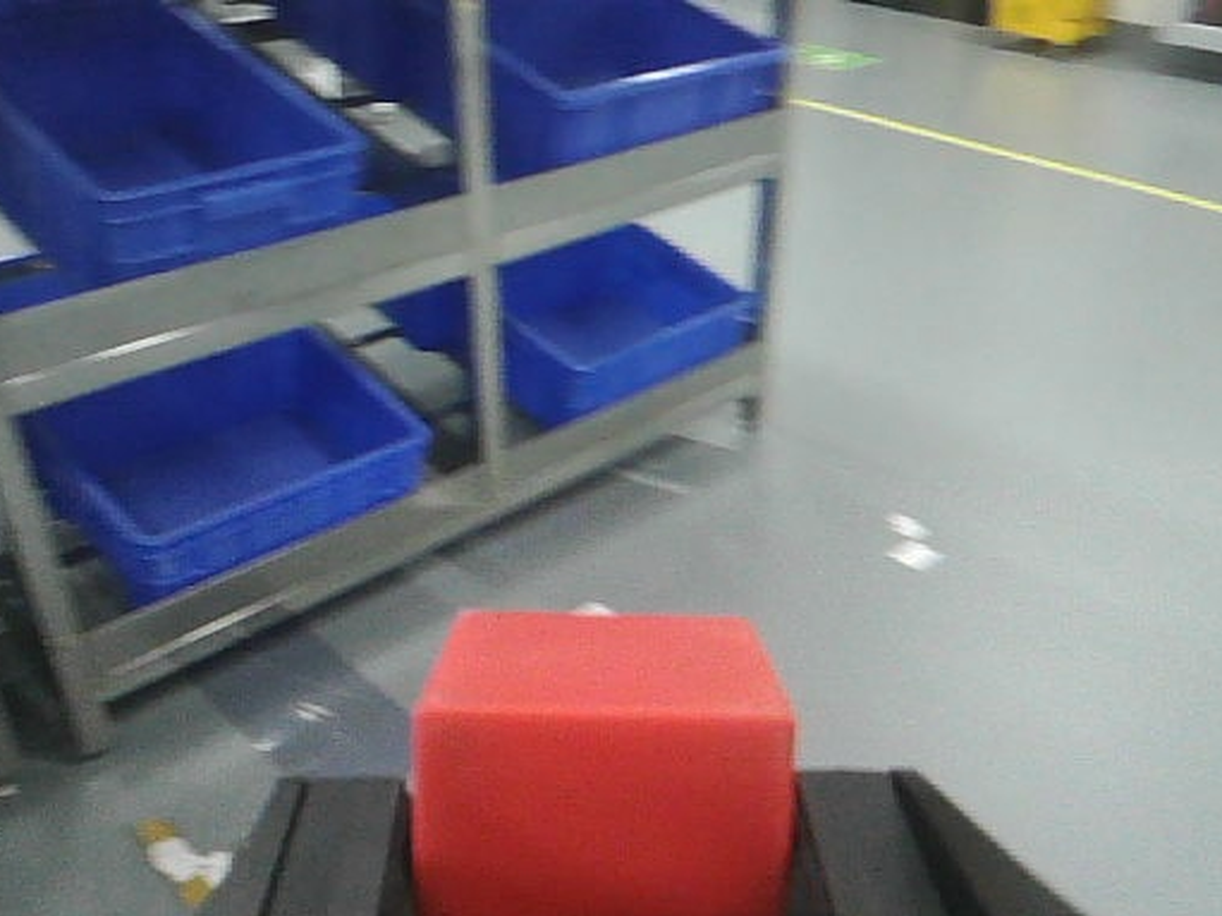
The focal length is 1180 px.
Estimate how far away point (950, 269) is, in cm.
279.6
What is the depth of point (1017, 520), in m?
1.916
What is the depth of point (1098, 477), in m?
2.031
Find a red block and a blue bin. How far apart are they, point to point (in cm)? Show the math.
Red block: pixel (608, 795), depth ≈ 10.5 cm
Blue bin: pixel (147, 149), depth ≈ 159.8 cm
Gap across the image ≈ 80.2 cm
Depth gap = 159.8 − 10.5 = 149.3 cm
Distance = √(gap across the image² + depth gap²) = √(80.2² + 149.3²) = 169.5 cm
